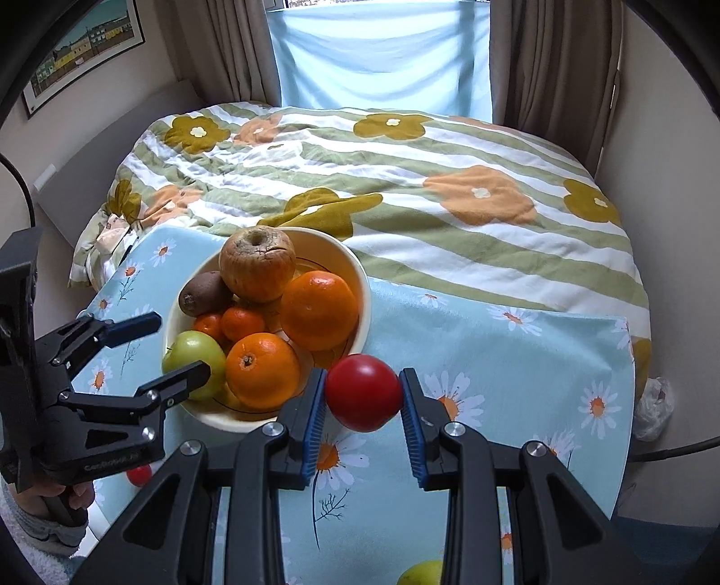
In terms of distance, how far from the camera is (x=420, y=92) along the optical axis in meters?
1.033

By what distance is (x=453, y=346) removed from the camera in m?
0.223

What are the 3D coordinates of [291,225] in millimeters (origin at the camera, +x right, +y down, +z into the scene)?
(-153, -181, 577)

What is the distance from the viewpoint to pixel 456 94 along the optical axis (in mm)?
989

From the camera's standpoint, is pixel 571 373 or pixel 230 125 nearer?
pixel 571 373

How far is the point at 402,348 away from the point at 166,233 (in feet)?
1.362

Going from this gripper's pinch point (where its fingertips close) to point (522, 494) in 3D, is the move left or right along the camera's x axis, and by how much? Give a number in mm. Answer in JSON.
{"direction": "right", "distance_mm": 42}

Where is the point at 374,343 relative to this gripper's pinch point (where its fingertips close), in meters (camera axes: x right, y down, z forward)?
(0.010, -0.006, 0.103)

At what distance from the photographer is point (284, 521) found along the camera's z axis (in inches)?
6.24

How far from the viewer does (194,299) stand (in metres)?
0.211

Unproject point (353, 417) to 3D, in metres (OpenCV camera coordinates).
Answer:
(-0.003, 0.042, 0.100)

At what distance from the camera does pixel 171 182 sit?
2.660 feet

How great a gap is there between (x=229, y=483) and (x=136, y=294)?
15.14 inches

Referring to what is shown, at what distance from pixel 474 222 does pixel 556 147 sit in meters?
0.761

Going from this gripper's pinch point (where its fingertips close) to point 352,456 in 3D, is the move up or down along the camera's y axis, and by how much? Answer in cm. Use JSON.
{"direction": "down", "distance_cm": 7.5}

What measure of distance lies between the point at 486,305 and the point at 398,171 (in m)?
0.553

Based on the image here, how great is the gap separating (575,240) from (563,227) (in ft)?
0.165

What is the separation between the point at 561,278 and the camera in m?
0.437

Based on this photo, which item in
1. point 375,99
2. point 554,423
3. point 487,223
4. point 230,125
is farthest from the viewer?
point 375,99

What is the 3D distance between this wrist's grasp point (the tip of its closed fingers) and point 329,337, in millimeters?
75

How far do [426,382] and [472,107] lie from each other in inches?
55.91

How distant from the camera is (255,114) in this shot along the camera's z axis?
1.063 meters

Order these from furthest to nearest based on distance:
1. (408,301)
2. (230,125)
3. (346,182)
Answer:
(230,125) > (346,182) > (408,301)

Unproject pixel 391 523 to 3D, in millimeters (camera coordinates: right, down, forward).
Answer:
(22, 155, 154)

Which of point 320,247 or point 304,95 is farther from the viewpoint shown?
point 304,95

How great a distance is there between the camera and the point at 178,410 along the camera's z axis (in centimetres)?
21.2

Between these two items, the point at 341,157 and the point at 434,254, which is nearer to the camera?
the point at 434,254
